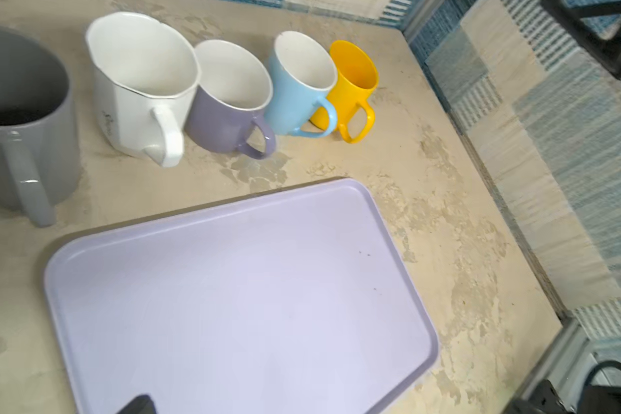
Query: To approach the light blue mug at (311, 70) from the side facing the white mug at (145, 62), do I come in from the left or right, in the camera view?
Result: left
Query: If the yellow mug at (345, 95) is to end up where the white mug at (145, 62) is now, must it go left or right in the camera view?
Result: left
